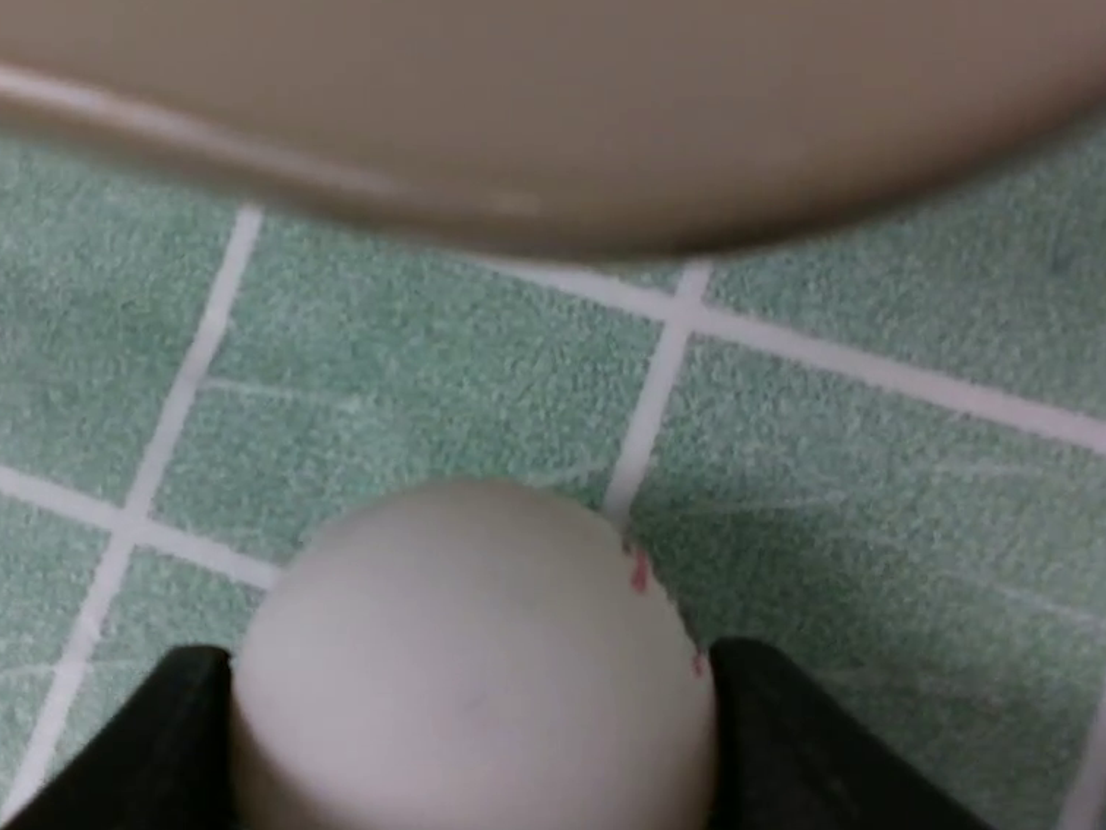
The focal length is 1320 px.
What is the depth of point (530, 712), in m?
0.093
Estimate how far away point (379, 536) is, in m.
0.103
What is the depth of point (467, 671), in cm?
9.4
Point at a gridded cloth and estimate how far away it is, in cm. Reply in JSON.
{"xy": [950, 426], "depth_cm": 12.3}
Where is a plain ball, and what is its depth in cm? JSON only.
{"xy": [474, 726], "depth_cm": 9.3}
